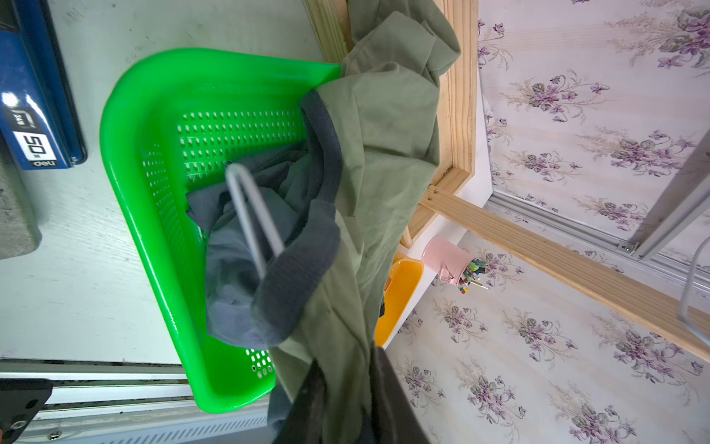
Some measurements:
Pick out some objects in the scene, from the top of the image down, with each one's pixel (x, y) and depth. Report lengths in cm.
wooden frame: [330, 19], 25.1 cm
green plastic basket: [170, 126], 23.4 cm
wooden frame: [642, 304], 32.2 cm

